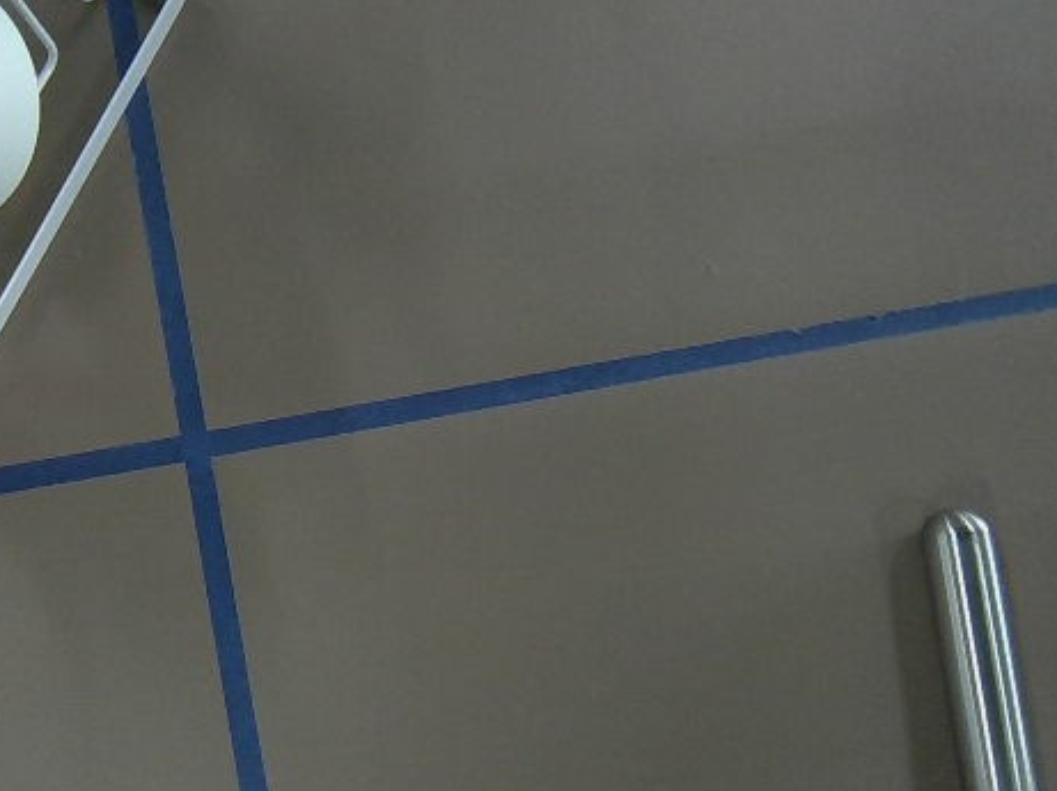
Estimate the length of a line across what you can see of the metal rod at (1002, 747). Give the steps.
True size ≈ 2.4 cm
Edges: (961, 754), (1027, 744)
Apparent size = √((1027 − 961)² + (754 − 744)²) = 67 px
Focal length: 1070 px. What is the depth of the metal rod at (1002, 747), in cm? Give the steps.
Depth = focal length × true size ÷ apparent size = 1070 × 2.4 ÷ 67 = 38.3 cm
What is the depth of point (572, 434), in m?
0.405
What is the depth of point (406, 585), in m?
0.398
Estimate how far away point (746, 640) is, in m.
0.403
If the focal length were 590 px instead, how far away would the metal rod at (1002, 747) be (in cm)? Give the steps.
Depth = focal length × true size ÷ apparent size = 590 × 2.4 ÷ 67 = 21.1 cm
